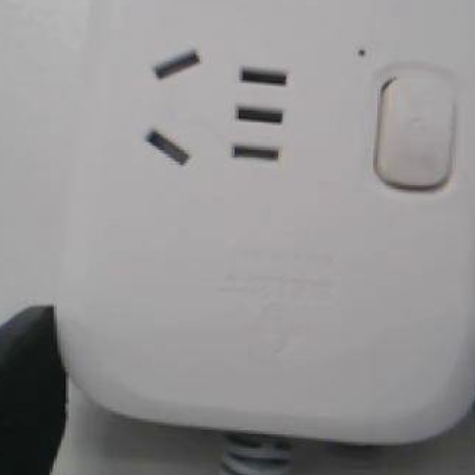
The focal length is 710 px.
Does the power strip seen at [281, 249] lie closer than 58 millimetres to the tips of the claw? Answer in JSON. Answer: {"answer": true}
